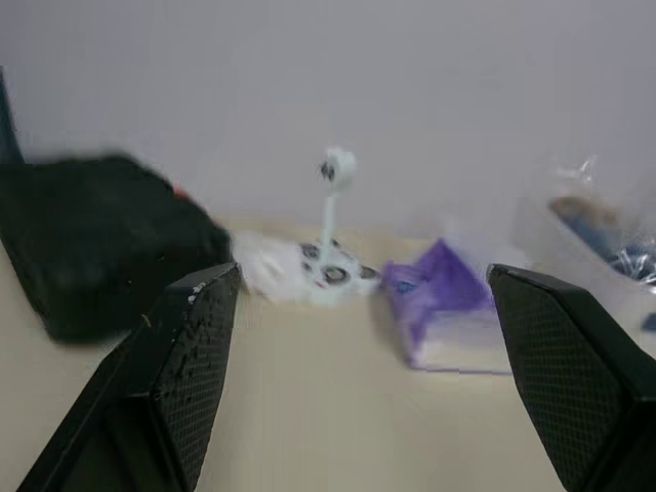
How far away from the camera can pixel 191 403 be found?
68 mm

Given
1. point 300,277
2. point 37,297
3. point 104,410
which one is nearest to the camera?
point 104,410

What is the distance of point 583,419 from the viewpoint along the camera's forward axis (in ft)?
0.216

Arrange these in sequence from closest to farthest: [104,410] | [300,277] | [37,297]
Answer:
[104,410] → [37,297] → [300,277]

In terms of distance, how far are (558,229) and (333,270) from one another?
9.18 inches

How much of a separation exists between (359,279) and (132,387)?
1.249ft

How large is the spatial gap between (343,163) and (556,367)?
0.310 metres

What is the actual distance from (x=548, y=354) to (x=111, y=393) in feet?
0.245

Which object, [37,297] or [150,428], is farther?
[37,297]

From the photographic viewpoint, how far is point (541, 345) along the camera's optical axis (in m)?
0.078

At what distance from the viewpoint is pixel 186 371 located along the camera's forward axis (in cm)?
6.6

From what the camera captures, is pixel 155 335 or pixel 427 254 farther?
pixel 427 254

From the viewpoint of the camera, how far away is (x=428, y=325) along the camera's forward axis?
1.061 ft

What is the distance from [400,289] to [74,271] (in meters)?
0.273

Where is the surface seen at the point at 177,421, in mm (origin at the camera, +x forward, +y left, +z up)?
(63, 24, -27)

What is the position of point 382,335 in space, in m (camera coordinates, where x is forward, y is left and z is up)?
(0.363, -0.048, -0.080)

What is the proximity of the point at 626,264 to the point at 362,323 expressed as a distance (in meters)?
0.228

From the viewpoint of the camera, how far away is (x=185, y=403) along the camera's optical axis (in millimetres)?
66

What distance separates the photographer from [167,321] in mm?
67

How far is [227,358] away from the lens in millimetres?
91

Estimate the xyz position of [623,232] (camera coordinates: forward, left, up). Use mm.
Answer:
(351, -258, 13)

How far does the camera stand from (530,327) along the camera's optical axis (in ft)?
0.271
